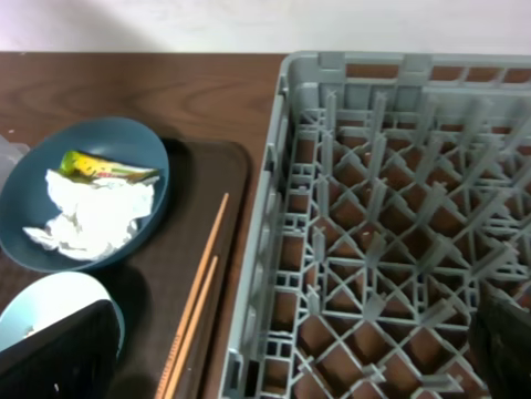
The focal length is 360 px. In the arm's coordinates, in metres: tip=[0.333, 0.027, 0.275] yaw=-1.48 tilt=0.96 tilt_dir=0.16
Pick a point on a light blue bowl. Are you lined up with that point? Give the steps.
Light blue bowl: at (60, 294)
Spot straight below the gripper: (317, 384)
Error right in the picture ~ -0.264 m
Error up in the picture ~ 0.080 m
Picture right, in the arm's axes = (cos(yaw), sin(yaw)) = (cos(-1.48), sin(-1.48)) = (0.091, -0.996)
Picture up, in the arm's axes = (-sin(yaw), cos(yaw)) = (0.996, 0.091)
Move = error right * picture right + error up * picture up = -0.264 * (0.091, -0.996) + 0.080 * (0.996, 0.091) = (0.056, 0.270) m
Target = tip + move = (0.333, 0.027) + (0.056, 0.270) = (0.389, 0.297) m
Distance to move = sqrt(0.056**2 + 0.270**2) = 0.276 m
Lined up (within 0.02 m)? 0.276 >= 0.02, so no
